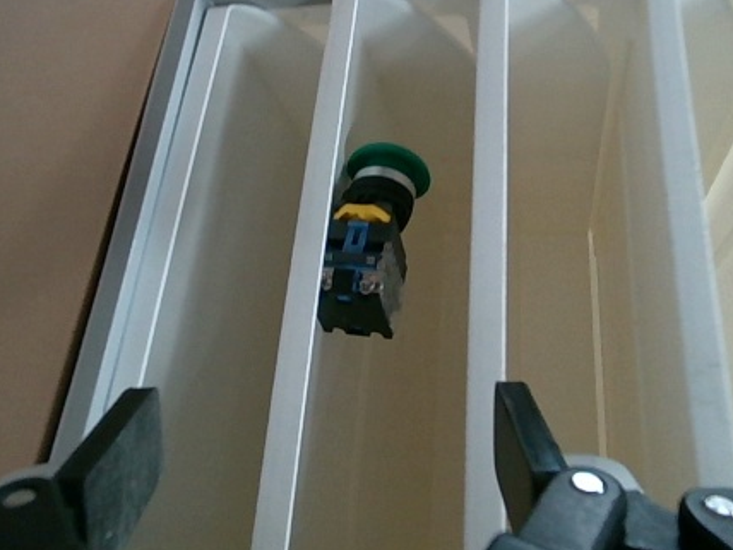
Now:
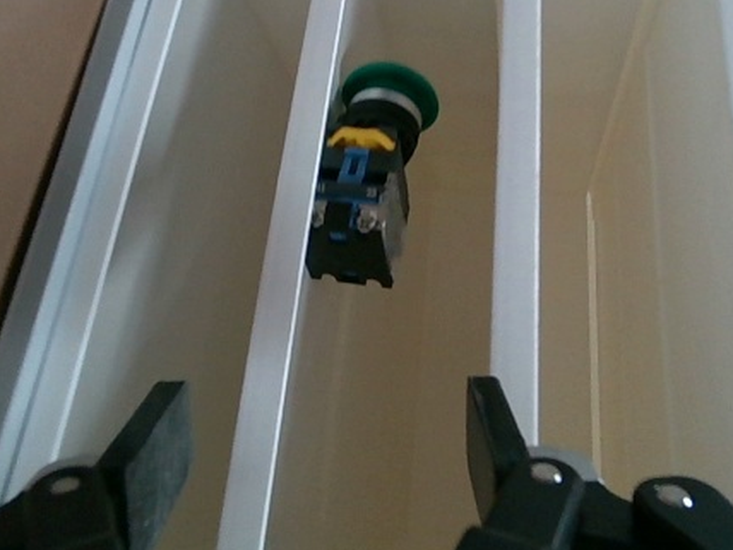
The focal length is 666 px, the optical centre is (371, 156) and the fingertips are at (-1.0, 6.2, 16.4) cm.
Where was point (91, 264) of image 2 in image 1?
[144, 314]
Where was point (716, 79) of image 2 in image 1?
[657, 156]
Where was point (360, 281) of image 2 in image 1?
[365, 334]
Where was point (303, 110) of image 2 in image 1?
[313, 188]
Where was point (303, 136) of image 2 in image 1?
[313, 213]
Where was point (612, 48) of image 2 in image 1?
[590, 111]
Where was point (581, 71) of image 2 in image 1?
[564, 130]
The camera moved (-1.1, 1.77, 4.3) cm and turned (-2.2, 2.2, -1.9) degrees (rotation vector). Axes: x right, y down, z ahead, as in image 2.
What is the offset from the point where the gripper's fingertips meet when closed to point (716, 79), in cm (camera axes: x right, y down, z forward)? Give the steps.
Match in image 1: (657, 156)
Lens distortion: small
With the camera's turn undone = (657, 156) rotated by (2.2, -2.2, 1.9) degrees = (628, 140)
Parallax in x = 628 - 716 = -88 px
Pixels from centre = 628 - 371 = 257 px
Depth = (focal length * move right - pixels from centre * move ahead) / parallax = (666 * (-1.1) - 257 * 4.3) / (-88) = (-732.6 - 1105.1) / (-88) = -1837.7 / (-88) = 20.9 cm
Right of the camera = (x - centre x) * depth / focal length = (716 - 371) * 20.9 / 666 = 10.8 cm
Down from the camera = (y - centre y) * depth / focal length = (79 - 156) * 20.9 / 666 = -2.4 cm
Offset = (right, down, depth) - fingertips = (10.8, -2.4, 20.9) - (-1.0, 6.2, 16.4) = (11.8, -8.6, 4.5) cm
Would closing now pinch that exact spot? no
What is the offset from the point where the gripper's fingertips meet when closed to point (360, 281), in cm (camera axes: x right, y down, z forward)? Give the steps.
Match in image 1: (365, 334)
Lens distortion: small
With the camera's turn undone = (365, 334) rotated by (2.2, -2.2, 1.9) degrees = (334, 306)
Parallax in x = 334 - 360 = -26 px
Pixels from centre = 334 - 371 = -37 px
Depth = (focal length * move right - pixels from centre * move ahead) / parallax = (666 * (-1.1) - (-37) * 4.3) / (-26) = (-732.6 - (-159.1)) / (-26) = -573.5 / (-26) = 22.1 cm
Right of the camera = (x - centre x) * depth / focal length = (360 - 371) * 22.1 / 666 = -0.4 cm
Down from the camera = (y - centre y) * depth / focal length = (281 - 156) * 22.1 / 666 = 4.1 cm
Offset = (right, down, depth) - fingertips = (-0.4, 4.1, 22.1) - (-1.0, 6.2, 16.4) = (0.6, -2.1, 5.7) cm
Would closing now pinch that exact spot? no
